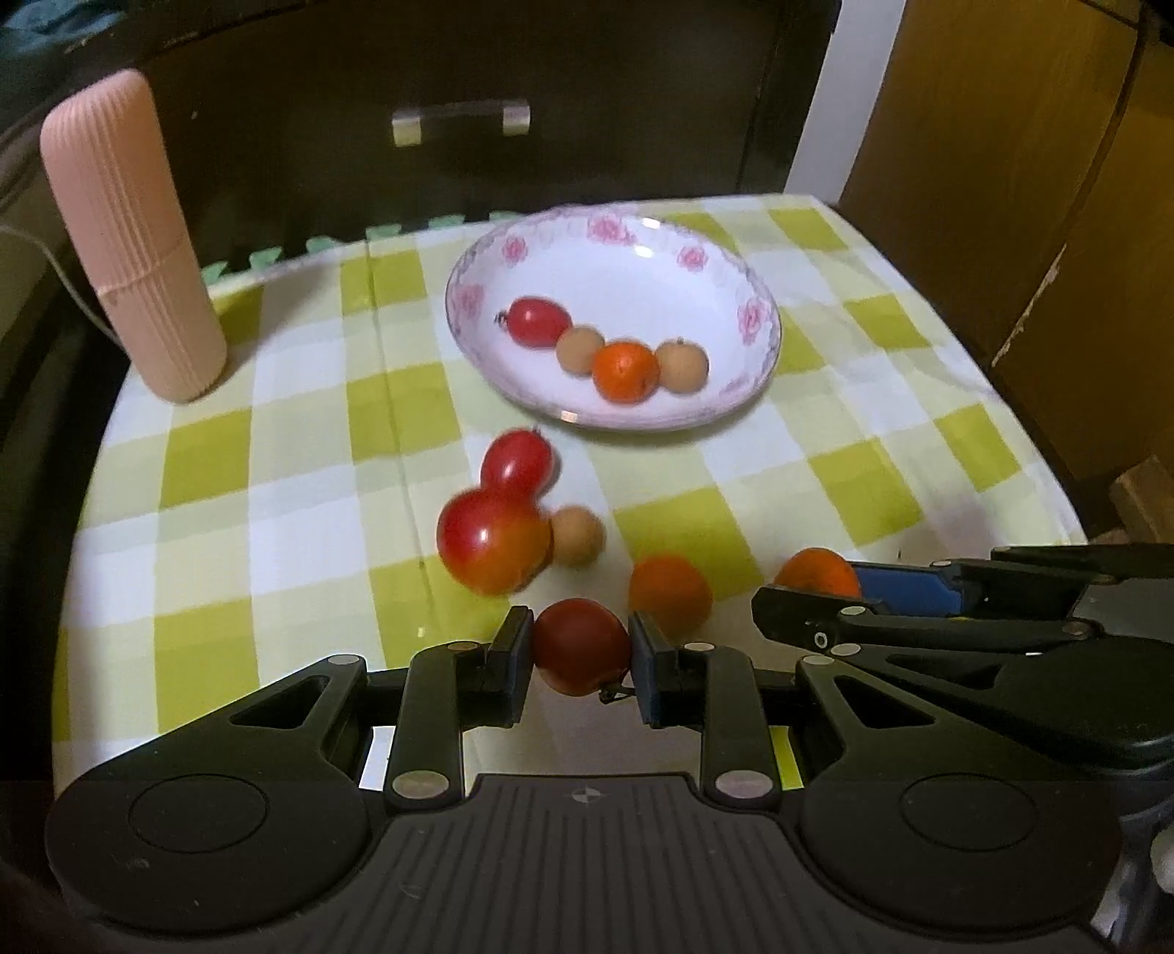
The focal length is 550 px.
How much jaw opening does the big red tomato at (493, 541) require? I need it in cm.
Width-wise, the big red tomato at (493, 541) comes in at 4.4 centimeters.
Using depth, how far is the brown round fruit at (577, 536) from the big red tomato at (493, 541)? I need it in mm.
From the brown round fruit at (577, 536) to the big red tomato at (493, 541) it is 40 millimeters.
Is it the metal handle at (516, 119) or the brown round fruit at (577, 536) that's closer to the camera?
Comparing the metal handle at (516, 119) and the brown round fruit at (577, 536), the smaller distance from the camera belongs to the brown round fruit.
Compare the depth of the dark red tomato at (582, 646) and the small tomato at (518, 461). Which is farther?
Comparing the small tomato at (518, 461) and the dark red tomato at (582, 646), the more distant object is the small tomato.
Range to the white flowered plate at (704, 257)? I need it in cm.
In camera coordinates, the white flowered plate at (704, 257) has a depth of 31.8 centimeters.
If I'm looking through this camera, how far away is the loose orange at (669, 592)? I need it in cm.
The loose orange at (669, 592) has a depth from the camera of 20.5 centimeters.
